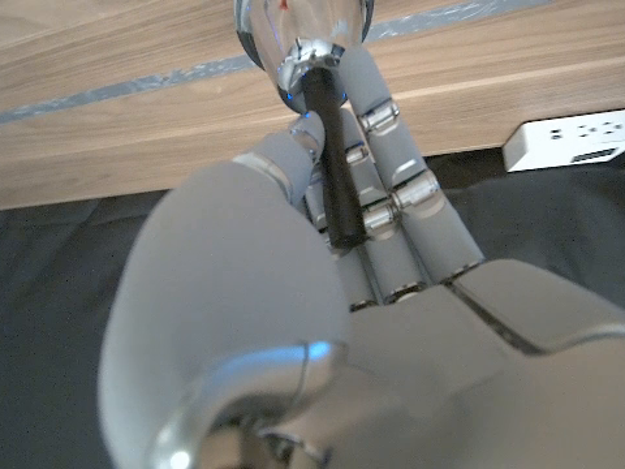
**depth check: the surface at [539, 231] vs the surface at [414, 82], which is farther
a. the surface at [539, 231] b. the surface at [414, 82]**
a

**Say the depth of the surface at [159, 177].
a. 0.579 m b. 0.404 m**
a

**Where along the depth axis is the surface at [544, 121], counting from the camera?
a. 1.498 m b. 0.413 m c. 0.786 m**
b

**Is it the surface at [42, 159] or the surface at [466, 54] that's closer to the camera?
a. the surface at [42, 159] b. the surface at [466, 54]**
b

